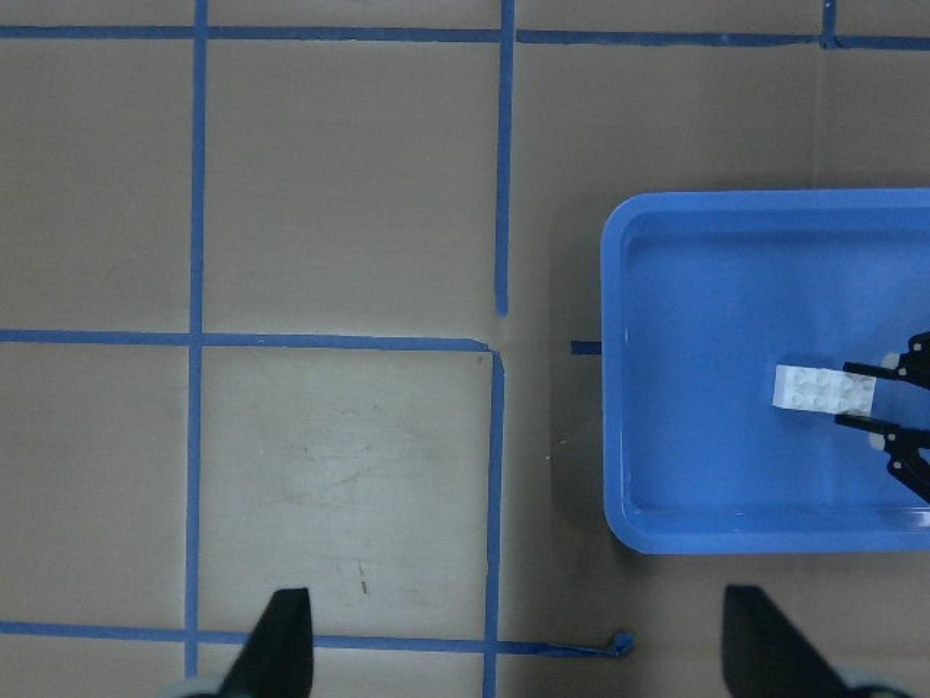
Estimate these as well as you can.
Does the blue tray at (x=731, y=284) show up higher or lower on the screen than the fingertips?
Higher

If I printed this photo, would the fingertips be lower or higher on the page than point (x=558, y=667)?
Higher

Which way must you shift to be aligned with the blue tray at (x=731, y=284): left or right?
Right

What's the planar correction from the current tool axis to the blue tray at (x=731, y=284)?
19.0 centimetres right / 6.8 centimetres up

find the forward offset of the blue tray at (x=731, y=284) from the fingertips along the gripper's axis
~37.7 centimetres

